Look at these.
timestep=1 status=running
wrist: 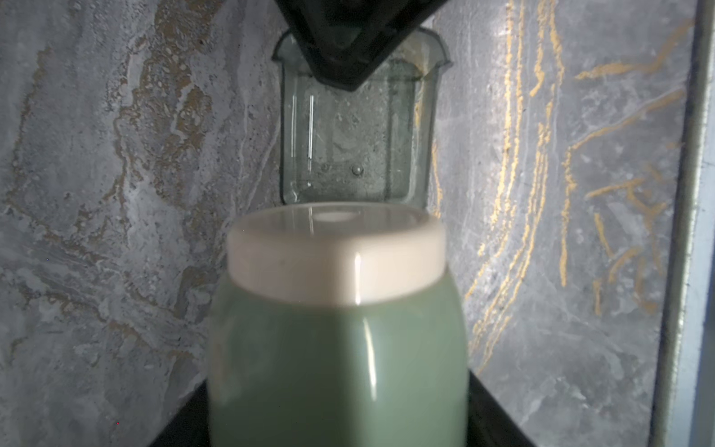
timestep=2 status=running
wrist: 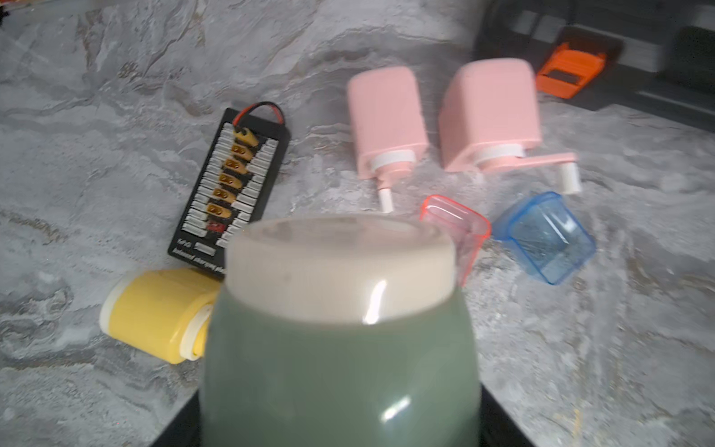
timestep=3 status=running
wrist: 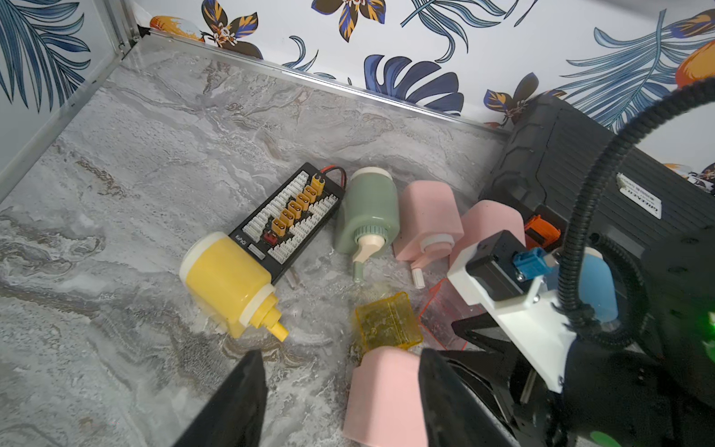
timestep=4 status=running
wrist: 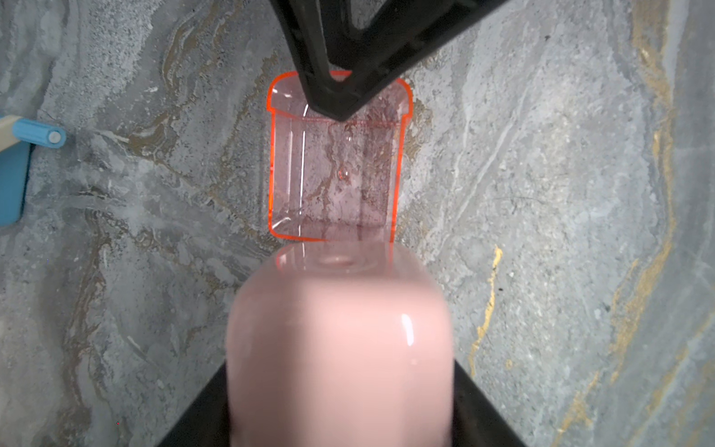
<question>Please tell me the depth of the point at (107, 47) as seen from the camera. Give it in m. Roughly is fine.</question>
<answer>0.15 m or so.</answer>
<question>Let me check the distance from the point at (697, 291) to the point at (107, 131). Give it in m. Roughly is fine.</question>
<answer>I'd say 0.28 m.</answer>
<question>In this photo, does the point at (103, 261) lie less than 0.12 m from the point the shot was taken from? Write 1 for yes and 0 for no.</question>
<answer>0</answer>
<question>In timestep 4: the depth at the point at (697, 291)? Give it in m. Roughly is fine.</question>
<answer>0.13 m from the camera.</answer>
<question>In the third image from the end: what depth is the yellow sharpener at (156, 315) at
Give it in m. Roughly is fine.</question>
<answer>About 0.20 m from the camera.</answer>
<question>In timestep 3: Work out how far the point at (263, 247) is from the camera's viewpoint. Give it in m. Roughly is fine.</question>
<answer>Maybe 0.32 m.</answer>
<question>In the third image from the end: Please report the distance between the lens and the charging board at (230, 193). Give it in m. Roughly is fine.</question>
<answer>0.28 m or so.</answer>
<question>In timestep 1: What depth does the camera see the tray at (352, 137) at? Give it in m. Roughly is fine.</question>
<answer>The tray at (352, 137) sits about 0.12 m away.</answer>
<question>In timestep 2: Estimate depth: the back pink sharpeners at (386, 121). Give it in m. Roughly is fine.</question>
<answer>Somewhere near 0.22 m.</answer>
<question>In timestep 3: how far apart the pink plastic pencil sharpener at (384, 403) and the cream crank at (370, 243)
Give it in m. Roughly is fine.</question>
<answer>That's roughly 0.13 m.</answer>
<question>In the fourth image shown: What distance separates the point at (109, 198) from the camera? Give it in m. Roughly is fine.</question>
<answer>Its depth is about 0.16 m.</answer>
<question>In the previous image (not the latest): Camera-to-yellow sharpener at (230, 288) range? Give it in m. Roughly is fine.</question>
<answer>Roughly 0.23 m.</answer>
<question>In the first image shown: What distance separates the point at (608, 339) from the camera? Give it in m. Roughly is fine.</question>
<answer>Looks like 0.13 m.</answer>
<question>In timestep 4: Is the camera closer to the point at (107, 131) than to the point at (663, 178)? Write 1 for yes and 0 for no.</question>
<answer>0</answer>
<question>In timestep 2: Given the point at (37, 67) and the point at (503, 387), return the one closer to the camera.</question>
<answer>The point at (503, 387) is the nearer one.</answer>
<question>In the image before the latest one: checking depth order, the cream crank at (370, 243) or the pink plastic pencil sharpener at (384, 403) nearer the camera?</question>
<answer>It's the pink plastic pencil sharpener.</answer>
